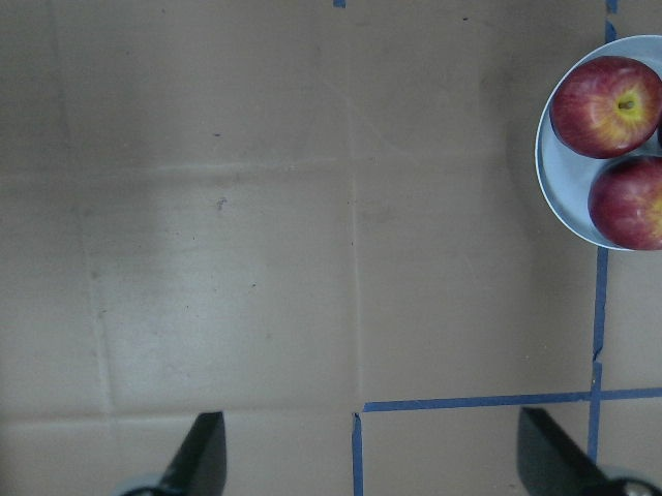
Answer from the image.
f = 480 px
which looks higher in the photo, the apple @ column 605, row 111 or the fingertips In the photo, the apple @ column 605, row 111 appears higher than the fingertips.
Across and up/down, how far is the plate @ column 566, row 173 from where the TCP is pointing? 19.6 centimetres to the right and 9.8 centimetres up, then it's aligned.
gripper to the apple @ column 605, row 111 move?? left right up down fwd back Should be 19.0 centimetres to the right, 14.0 centimetres up and 21.6 centimetres forward.
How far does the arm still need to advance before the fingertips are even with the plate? Looks like 28.7 centimetres.
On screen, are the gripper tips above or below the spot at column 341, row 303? The gripper tips appear below the spot at column 341, row 303 in the image.
